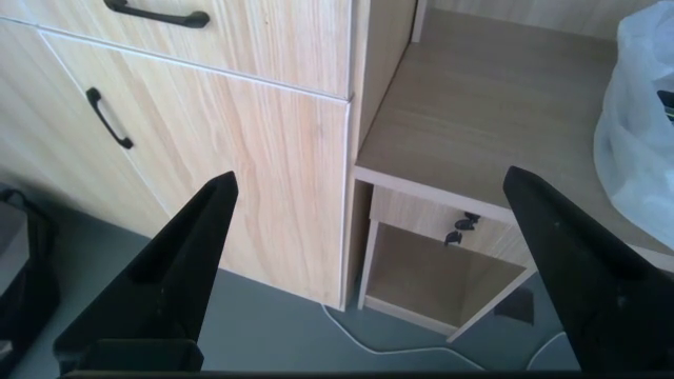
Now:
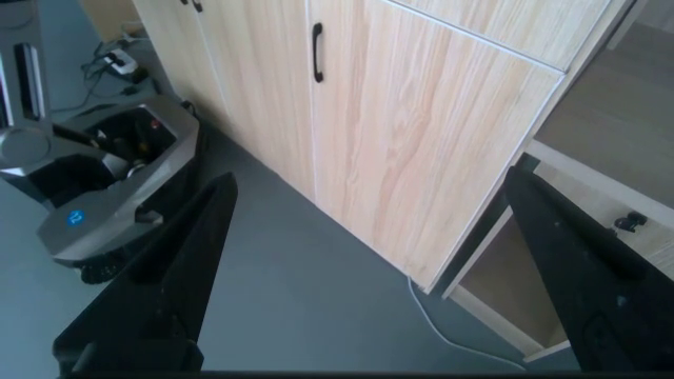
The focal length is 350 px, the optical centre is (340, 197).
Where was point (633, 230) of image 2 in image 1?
[472, 228]
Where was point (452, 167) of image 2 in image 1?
[299, 204]
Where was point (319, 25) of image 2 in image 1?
[93, 90]
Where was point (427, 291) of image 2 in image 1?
[341, 309]
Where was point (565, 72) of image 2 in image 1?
[348, 100]
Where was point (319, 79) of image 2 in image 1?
[128, 145]
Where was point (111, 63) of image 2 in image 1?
out of view
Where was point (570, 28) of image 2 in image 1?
[330, 58]
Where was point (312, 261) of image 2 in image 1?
[216, 319]
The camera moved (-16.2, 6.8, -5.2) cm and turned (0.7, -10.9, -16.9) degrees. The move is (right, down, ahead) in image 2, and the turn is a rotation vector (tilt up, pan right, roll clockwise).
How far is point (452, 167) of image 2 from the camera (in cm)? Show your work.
Same point in image 1: (299, 204)
Lens distortion: small
Corrected for the turn = (299, 204) rotated by (-0.7, 10.9, 16.9) degrees = (364, 206)
Shift in x = 364 - 452 = -88 px
Pixels from centre = 364 - 340 = 24 px
Depth = (focal length × move right - pixels from centre × move ahead) / shift = (350 × (-16.2) - 24 × (-5.2)) / (-88) = (-5670 - (-124.8)) / (-88) = -5545.2 / (-88) = 63.0 cm
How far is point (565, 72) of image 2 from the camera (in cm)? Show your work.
Same point in image 1: (348, 100)
Lens distortion: small
Corrected for the turn = (348, 100) rotated by (-0.7, 10.9, 16.9) degrees = (443, 118)
Shift in x = 443 - 565 = -122 px
Pixels from centre = 443 - 340 = 103 px
Depth = (focal length × move right - pixels from centre × move ahead) / shift = (350 × (-16.2) - 103 × (-5.2)) / (-122) = (-5670 - (-535.6)) / (-122) = -5134.4 / (-122) = 42.1 cm
